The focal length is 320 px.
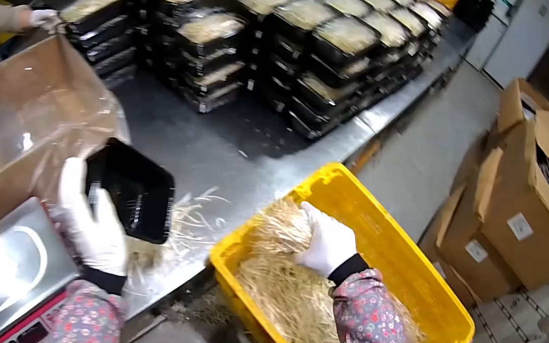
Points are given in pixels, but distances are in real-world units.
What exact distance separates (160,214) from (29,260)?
291 mm

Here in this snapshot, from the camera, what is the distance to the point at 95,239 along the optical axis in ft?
1.054

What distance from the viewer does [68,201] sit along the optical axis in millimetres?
324

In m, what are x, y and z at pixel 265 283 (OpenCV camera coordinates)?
(-0.016, 0.271, 0.730)

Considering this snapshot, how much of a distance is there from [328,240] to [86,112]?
0.738 metres

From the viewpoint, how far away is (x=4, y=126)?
701 mm

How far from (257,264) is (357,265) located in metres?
0.381

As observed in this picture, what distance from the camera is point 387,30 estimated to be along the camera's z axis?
0.752 metres

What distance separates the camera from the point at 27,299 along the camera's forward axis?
415 millimetres

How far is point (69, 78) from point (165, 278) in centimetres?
65.3

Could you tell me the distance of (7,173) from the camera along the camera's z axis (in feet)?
1.493

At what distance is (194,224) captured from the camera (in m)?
0.677

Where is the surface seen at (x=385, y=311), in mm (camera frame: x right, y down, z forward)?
(166, 194, 399)

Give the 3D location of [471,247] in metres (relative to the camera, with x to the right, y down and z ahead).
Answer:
(0.978, 0.345, 1.277)

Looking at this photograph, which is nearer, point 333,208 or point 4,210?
point 4,210

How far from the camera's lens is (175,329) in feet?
3.957

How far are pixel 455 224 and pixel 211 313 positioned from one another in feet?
4.183

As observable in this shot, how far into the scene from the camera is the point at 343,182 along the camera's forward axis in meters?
0.766

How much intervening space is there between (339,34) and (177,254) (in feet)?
2.032
